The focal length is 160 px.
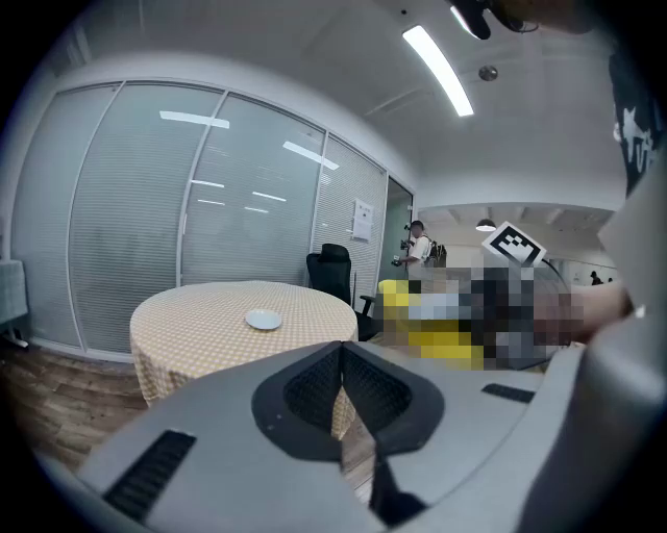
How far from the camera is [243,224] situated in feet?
3.603

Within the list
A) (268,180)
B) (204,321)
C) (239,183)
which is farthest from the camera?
(268,180)

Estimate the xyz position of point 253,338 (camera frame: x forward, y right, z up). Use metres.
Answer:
(0.398, -0.234, -0.210)

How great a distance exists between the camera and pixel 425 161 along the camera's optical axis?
8.249 ft

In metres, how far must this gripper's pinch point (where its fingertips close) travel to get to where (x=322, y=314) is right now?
0.576

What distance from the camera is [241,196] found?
3.447ft

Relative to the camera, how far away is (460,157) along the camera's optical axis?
2046 millimetres

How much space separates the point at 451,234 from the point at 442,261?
0.925 m

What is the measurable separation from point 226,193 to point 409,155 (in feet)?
9.568

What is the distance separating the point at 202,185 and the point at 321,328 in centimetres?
125.7

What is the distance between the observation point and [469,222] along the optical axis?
215.0 centimetres

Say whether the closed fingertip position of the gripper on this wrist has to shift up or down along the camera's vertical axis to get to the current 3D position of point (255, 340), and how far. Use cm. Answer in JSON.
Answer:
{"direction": "down", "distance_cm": 15.9}

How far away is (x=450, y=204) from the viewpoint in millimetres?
2221

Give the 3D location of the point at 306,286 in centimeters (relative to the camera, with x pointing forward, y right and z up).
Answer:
(152.0, -28.2, -20.8)

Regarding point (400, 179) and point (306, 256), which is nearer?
point (306, 256)

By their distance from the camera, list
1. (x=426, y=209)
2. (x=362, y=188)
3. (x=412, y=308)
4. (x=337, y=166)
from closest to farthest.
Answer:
(x=412, y=308) < (x=337, y=166) < (x=362, y=188) < (x=426, y=209)

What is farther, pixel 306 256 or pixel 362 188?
pixel 362 188

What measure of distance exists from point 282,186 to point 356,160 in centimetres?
102.2

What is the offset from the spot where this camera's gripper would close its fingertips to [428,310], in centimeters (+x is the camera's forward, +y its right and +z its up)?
(2.5, 8.1, 1.0)

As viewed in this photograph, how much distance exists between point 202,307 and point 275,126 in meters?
1.525

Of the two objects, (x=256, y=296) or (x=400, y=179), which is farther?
(x=400, y=179)

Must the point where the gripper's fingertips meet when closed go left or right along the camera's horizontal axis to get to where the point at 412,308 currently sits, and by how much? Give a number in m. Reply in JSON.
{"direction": "right", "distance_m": 0.068}

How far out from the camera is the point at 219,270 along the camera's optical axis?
1.030m

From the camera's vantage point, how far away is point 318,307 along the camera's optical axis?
0.742 metres

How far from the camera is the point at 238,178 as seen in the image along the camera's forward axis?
3.314 feet

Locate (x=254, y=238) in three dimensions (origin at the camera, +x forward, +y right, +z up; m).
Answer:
(1.169, -0.645, 0.215)

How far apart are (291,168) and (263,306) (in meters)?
1.215
